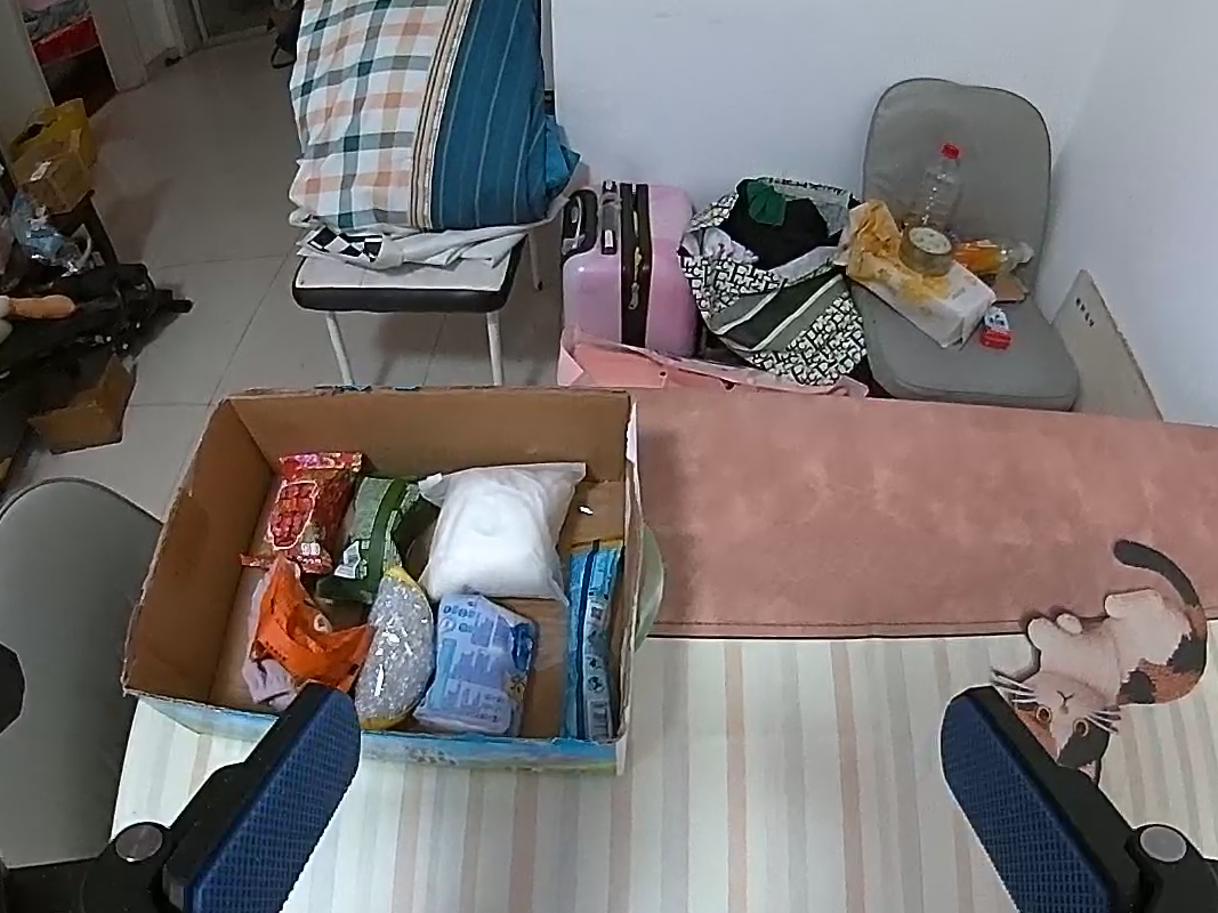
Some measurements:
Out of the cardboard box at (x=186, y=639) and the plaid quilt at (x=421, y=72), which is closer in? the cardboard box
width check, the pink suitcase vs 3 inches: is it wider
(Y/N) Y
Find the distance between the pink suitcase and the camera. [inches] ~44.5 inches
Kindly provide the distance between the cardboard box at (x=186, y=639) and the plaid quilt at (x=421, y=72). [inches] ~40.7 inches
